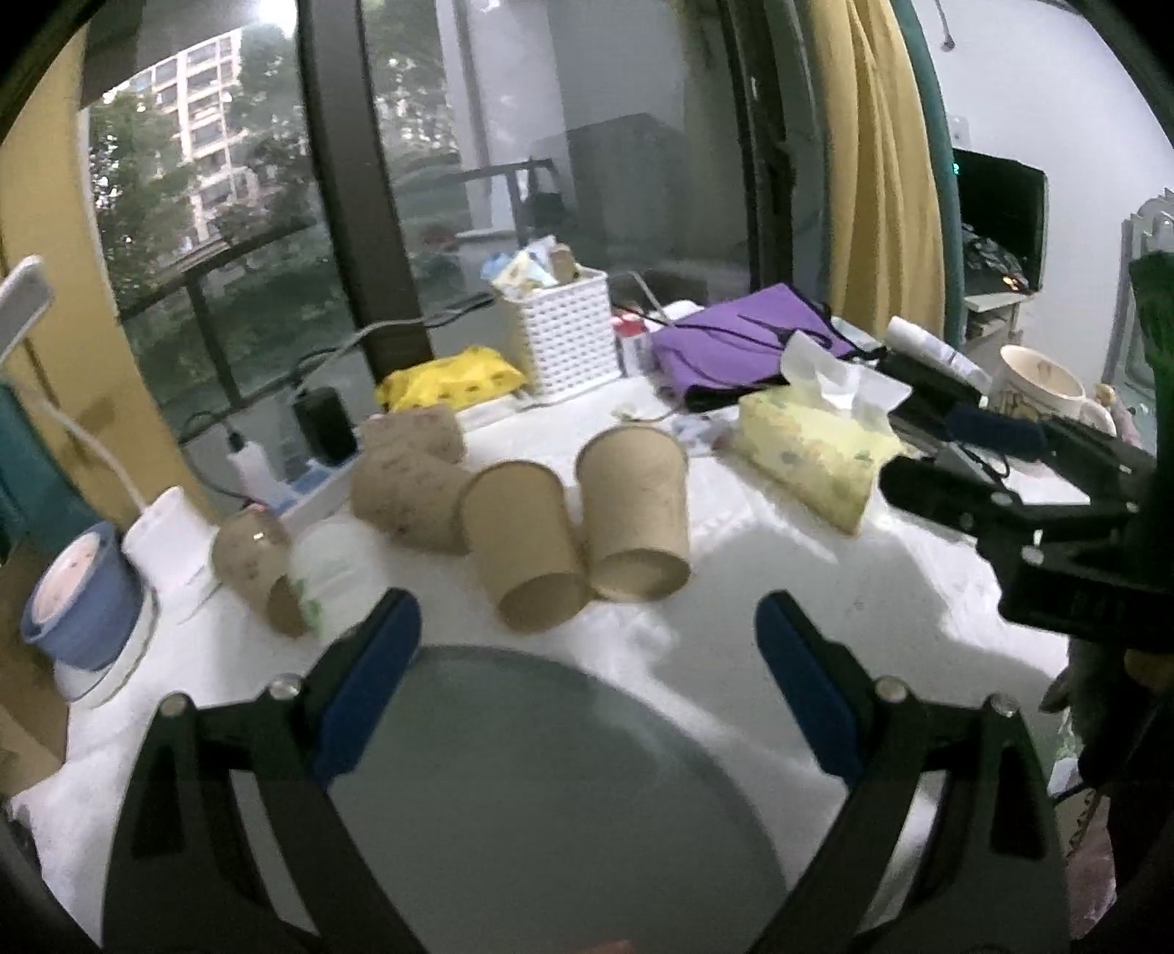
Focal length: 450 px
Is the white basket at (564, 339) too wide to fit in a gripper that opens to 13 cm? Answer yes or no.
no
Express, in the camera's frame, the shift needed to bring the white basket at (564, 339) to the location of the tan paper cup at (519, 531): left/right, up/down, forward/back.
1.4 cm to the left, 15.9 cm down, 19.2 cm back
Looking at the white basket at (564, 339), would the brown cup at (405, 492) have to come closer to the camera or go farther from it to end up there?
farther
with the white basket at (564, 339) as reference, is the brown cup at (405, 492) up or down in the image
down
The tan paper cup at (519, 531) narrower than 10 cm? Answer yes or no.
yes
